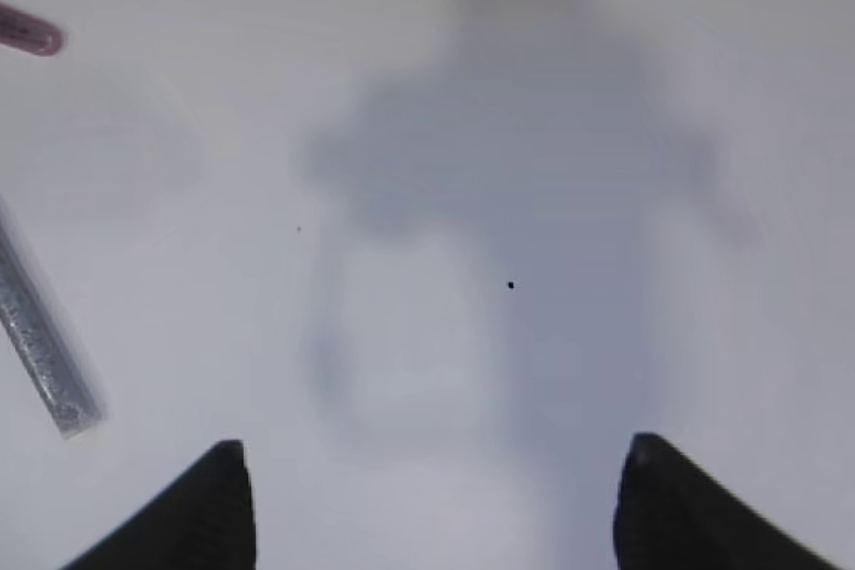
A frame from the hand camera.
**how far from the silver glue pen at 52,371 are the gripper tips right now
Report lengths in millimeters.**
257 mm

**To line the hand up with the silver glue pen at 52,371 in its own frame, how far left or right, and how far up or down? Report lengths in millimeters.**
157 mm to the left; 87 mm down

